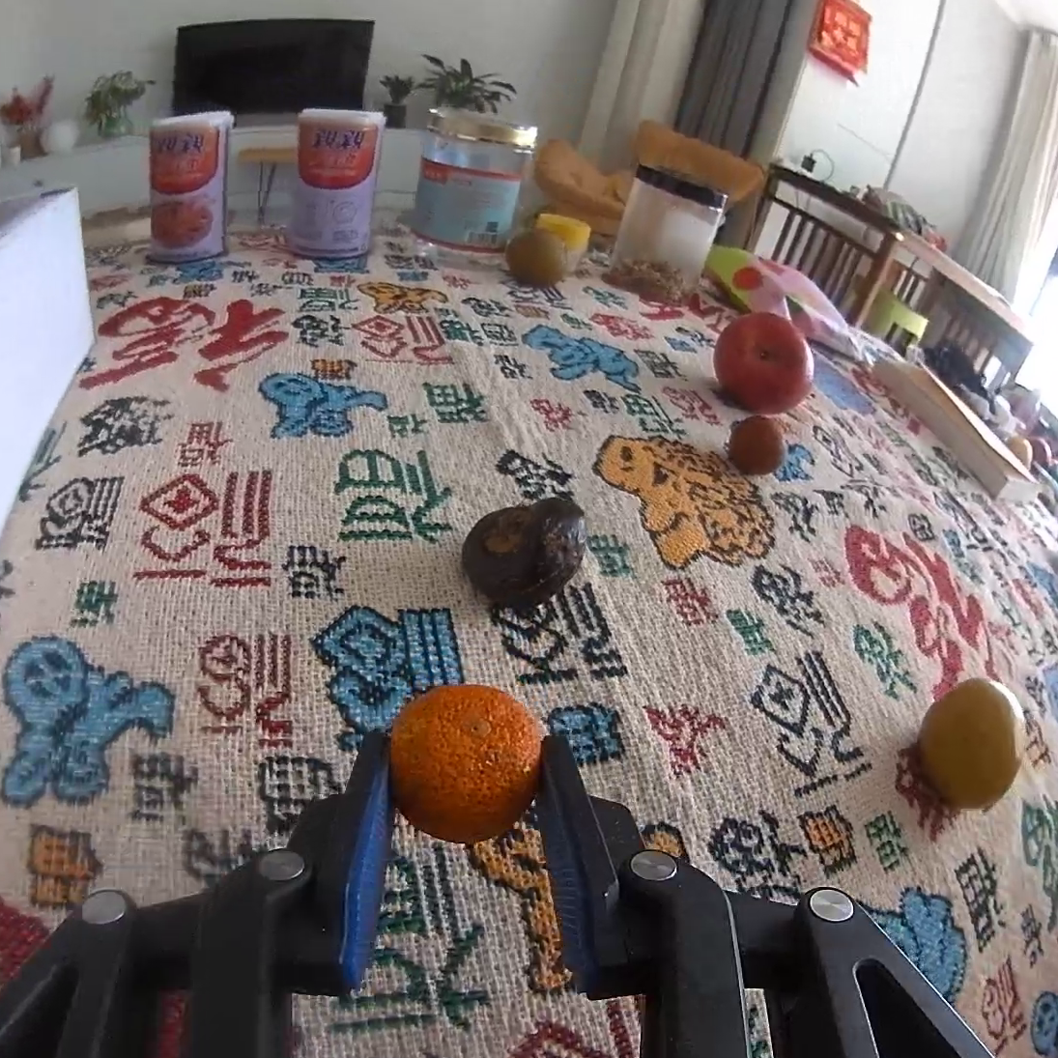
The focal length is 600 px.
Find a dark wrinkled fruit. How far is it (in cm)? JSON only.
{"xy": [525, 553], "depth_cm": 18.5}
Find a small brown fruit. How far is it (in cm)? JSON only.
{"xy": [757, 443], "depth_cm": 27.7}
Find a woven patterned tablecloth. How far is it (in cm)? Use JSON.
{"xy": [296, 501], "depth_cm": 21.9}
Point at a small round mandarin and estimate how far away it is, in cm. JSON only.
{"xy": [467, 764], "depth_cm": 10.7}
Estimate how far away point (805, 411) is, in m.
0.367
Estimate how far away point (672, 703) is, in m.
0.186
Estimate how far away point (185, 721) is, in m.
0.154
